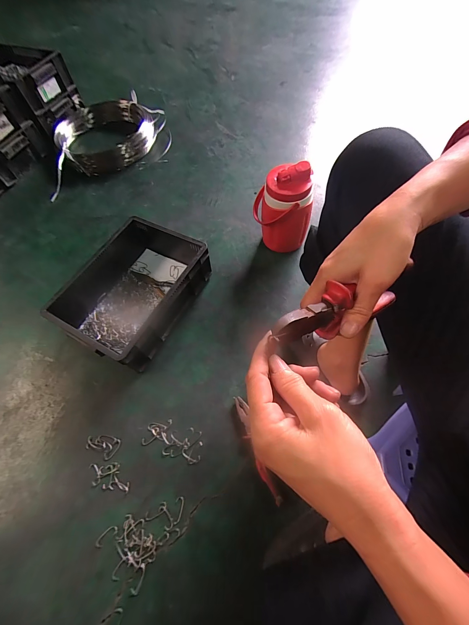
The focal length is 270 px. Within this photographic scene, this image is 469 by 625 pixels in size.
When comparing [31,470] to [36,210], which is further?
[36,210]

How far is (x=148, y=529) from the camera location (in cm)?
48.7

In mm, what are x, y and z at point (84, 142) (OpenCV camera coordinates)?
(-623, -707, 1108)

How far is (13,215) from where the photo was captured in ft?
3.023

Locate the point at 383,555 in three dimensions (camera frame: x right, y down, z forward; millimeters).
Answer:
(75, 122, 134)

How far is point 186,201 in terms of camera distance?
0.908 m

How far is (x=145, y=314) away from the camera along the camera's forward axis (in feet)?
2.307

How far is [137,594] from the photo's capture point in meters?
0.448

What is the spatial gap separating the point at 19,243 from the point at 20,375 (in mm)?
451

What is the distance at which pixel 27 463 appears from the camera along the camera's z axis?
1.816 ft

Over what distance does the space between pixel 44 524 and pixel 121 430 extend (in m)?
0.200

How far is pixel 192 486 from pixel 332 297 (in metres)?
0.480

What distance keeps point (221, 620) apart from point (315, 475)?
489 mm

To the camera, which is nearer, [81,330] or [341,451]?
[341,451]

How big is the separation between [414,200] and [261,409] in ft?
0.641

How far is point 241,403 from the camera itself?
1.862 ft

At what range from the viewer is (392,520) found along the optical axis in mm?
137

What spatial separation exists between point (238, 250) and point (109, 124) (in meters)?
0.891

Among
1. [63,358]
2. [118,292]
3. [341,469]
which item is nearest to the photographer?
[341,469]

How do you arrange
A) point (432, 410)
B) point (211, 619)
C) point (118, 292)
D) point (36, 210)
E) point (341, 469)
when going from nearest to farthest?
point (341, 469)
point (432, 410)
point (211, 619)
point (118, 292)
point (36, 210)

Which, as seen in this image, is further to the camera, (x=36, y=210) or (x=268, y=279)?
(x=36, y=210)

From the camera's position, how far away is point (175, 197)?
924mm

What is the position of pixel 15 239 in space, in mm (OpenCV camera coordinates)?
(-696, -231, 850)
